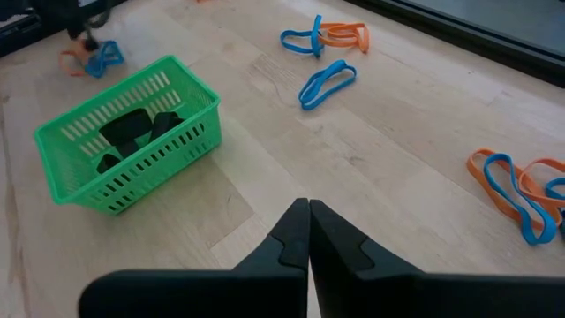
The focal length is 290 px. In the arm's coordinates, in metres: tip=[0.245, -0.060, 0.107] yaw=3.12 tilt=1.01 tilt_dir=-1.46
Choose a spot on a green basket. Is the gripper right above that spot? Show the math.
Green basket: pixel (163, 88)
Where the gripper would land: (335, 283)
Gap right in the picture ≈ -0.165 m
Gap up in the picture ≈ 0.202 m
Picture right, in the arm's axes = (cos(yaw), sin(yaw)) = (cos(3.12), sin(3.12)) = (-1.000, 0.022)
Picture up, in the arm's axes = (-sin(yaw), cos(yaw)) = (-0.022, -1.000)
Move = gap right · picture right + gap up · picture up = -0.165 · (-1.000, 0.022) + 0.202 · (-0.022, -1.000) = (0.161, -0.206) m
Target = tip + move = (0.245, -0.060) + (0.161, -0.206) = (0.406, -0.266) m
Distance to move = √(0.161² + (-0.206)²) = 0.261 m
Lined up (within 0.02 m)? 0.261 ≥ 0.02, so no
